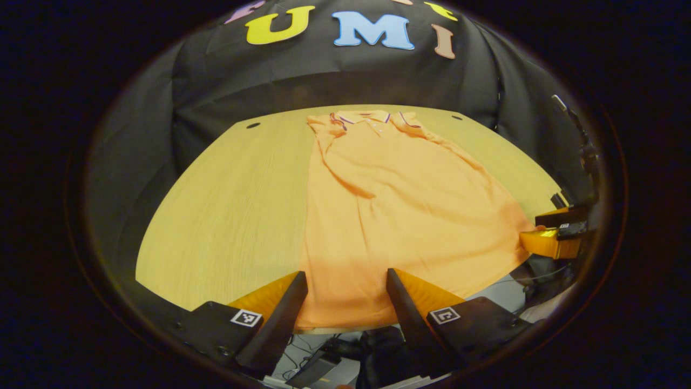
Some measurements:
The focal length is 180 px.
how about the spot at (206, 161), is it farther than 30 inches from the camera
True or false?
false
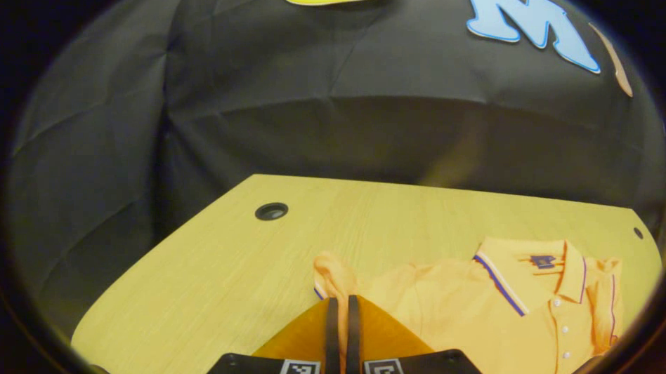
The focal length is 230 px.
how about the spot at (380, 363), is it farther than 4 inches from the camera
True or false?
false
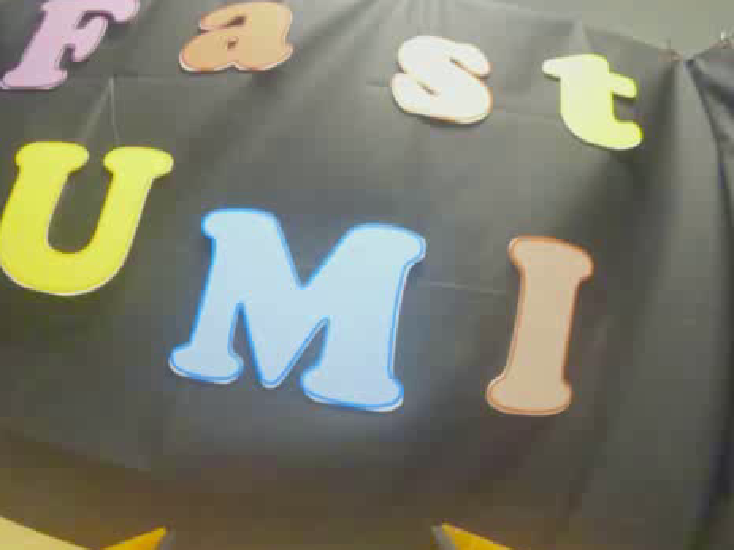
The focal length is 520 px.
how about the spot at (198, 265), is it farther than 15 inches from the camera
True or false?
true
